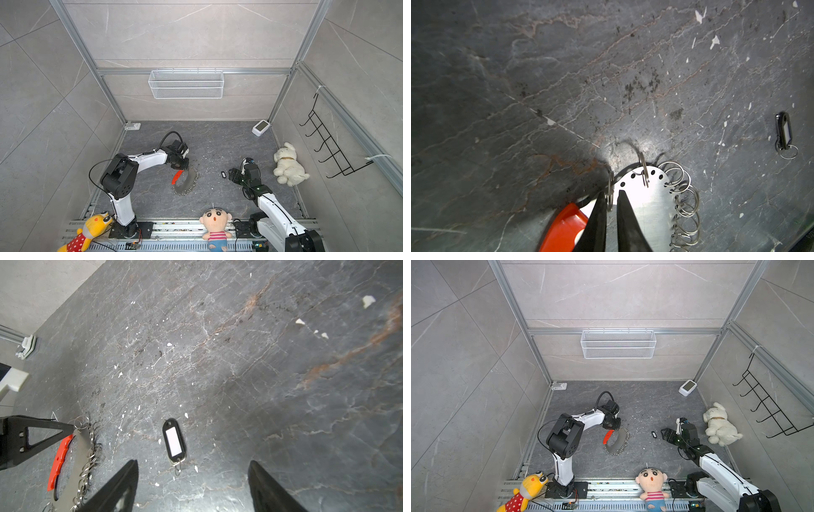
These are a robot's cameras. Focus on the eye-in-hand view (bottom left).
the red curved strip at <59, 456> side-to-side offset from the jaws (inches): left by 11
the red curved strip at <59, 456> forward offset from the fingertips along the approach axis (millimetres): 131
